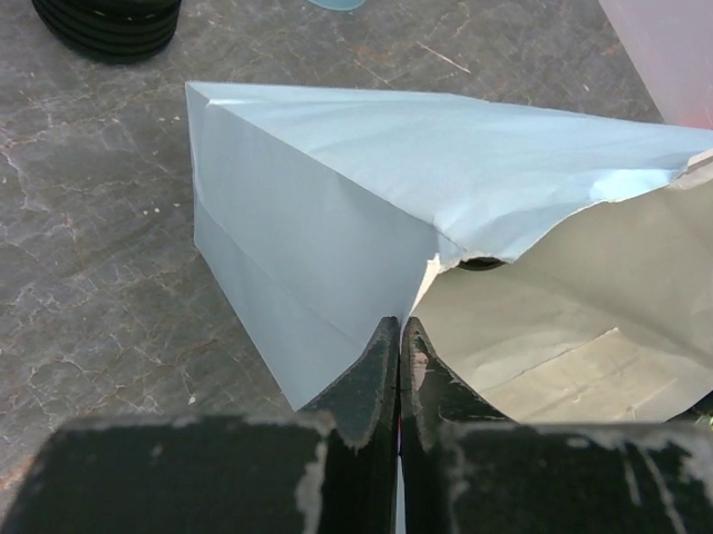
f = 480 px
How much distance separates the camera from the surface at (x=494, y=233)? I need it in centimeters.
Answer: The distance from the camera to the surface at (x=494, y=233) is 12.0 cm.
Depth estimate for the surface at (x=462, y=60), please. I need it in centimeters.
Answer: The camera sees the surface at (x=462, y=60) at a depth of 52.9 cm.
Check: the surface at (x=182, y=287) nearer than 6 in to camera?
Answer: No.
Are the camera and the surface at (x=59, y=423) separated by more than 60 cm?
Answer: No.
